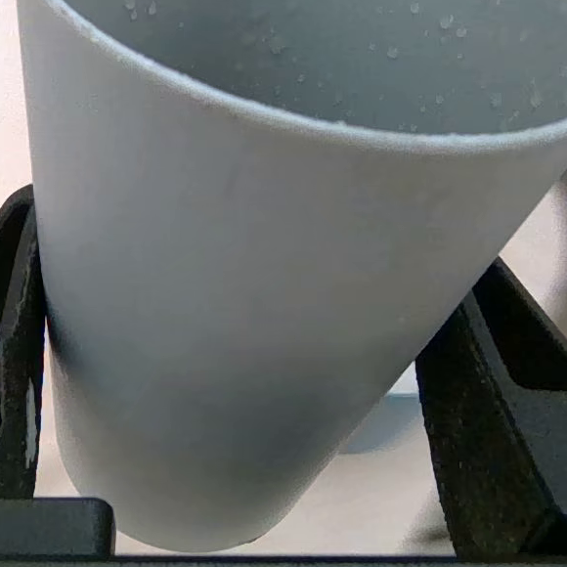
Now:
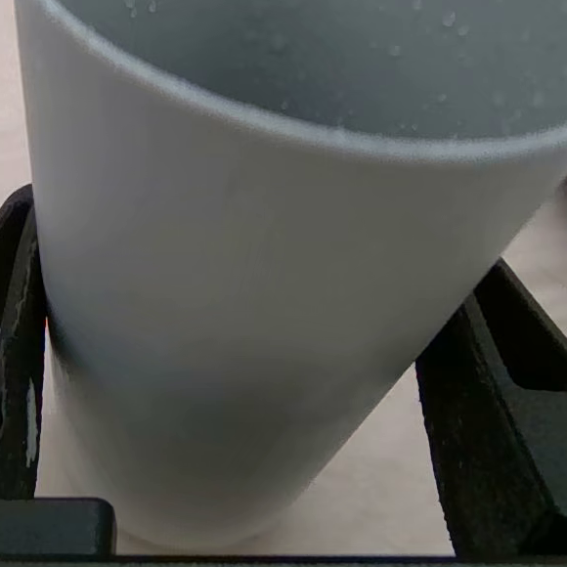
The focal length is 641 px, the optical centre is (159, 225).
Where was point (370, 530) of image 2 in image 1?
out of view
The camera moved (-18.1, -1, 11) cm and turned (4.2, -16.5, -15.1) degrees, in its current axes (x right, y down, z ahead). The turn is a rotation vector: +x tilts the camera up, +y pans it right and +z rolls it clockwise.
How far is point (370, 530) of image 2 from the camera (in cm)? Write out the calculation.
Same point in image 1: out of view, so can't triangulate
Depth ≈ 13.1 cm
